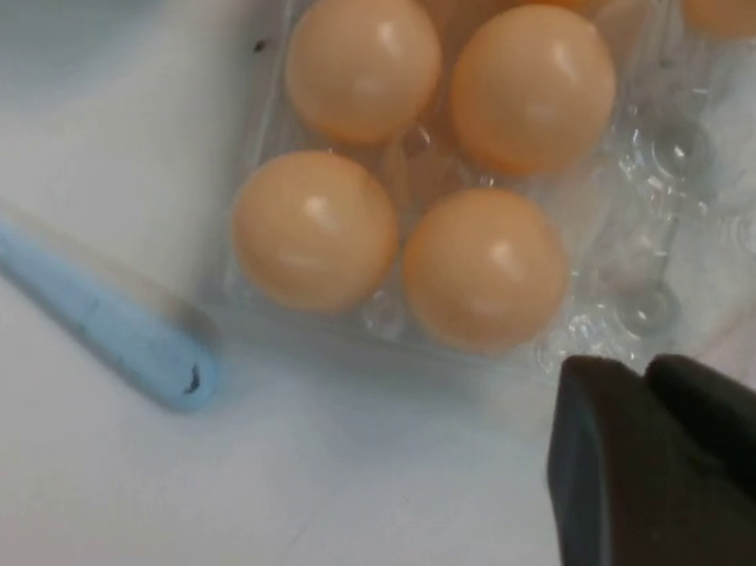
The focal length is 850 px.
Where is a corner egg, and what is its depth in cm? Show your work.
Pixel: (484, 268)
Opposite edges: (403, 270), (568, 270)
Apparent size = 568 - 403 = 165 px
Actual size: about 4.3 cm
Distance = focal length * actual size / apparent size = 850 * 4.3 / 165 = 22.2 cm
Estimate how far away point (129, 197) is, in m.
0.31
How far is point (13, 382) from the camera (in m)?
0.32
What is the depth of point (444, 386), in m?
0.28
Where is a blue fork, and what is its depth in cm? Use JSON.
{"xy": [74, 294], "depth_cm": 31.4}
